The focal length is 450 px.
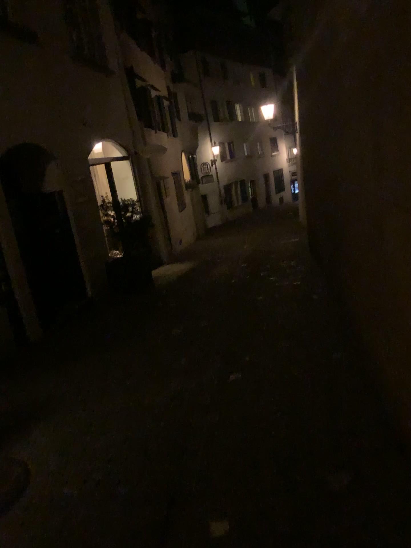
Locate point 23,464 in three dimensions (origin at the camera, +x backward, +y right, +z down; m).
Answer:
(-2.80, -1.11, 1.21)

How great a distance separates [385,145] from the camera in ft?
6.93

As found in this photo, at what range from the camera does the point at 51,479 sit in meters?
2.61

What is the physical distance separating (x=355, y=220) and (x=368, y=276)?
398 mm

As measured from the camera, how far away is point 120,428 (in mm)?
3068

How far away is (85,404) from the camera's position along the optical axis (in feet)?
11.4

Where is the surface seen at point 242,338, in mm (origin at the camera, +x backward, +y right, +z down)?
(-4527, 373, 700)

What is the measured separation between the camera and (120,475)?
2557 mm

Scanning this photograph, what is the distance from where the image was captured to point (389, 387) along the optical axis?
250 cm

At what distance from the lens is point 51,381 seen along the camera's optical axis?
401 centimetres

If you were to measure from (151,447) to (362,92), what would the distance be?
2388 millimetres

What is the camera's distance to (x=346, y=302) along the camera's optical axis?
4.28 metres

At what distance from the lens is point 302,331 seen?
4387 mm

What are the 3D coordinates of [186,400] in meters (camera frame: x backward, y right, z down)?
(-3.36, -0.14, 0.98)
